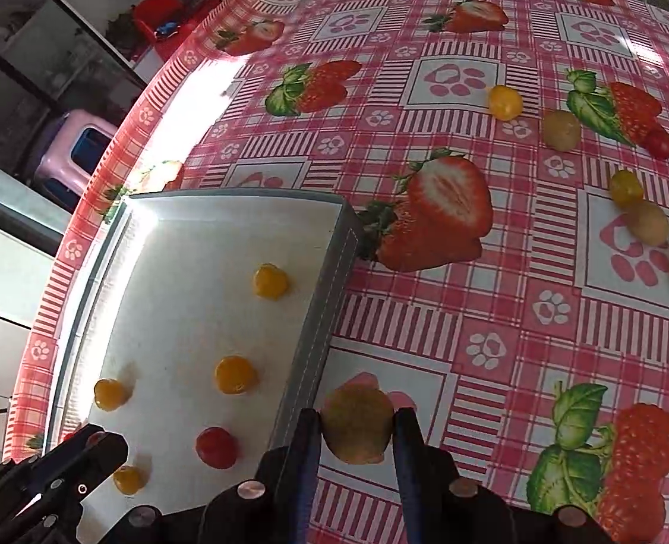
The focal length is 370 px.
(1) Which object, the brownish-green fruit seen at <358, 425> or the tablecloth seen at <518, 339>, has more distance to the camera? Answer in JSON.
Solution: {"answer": "tablecloth"}
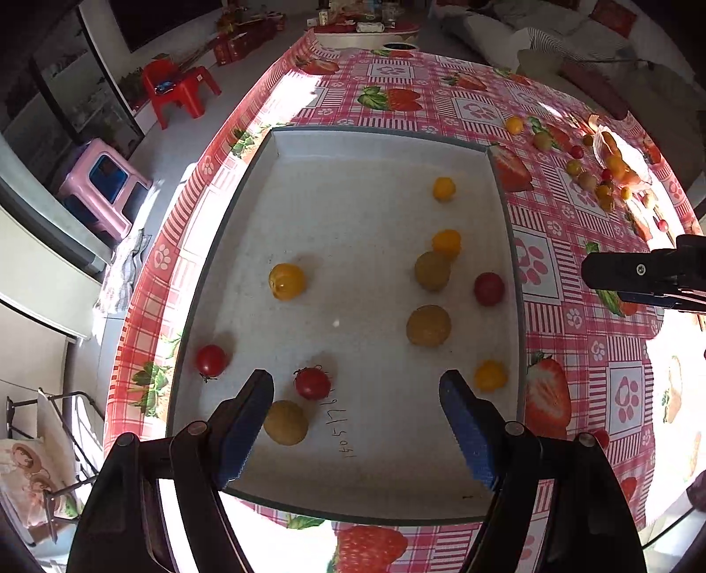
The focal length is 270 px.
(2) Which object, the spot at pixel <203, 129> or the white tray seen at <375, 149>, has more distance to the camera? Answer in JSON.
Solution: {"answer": "spot at pixel <203, 129>"}
